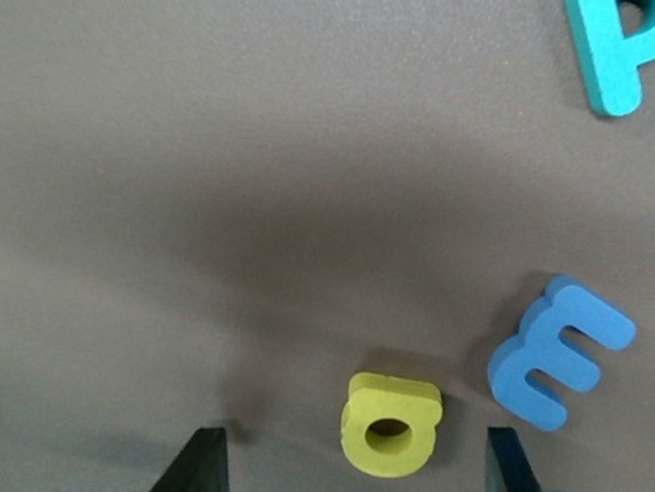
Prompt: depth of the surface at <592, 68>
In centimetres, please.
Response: 12.4

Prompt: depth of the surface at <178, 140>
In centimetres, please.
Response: 14.0

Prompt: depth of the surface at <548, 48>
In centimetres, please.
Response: 12.8

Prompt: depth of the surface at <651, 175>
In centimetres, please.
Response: 13.5

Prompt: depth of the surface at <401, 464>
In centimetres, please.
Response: 15.2

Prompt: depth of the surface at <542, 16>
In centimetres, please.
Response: 12.6

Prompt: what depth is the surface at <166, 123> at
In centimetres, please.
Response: 13.9

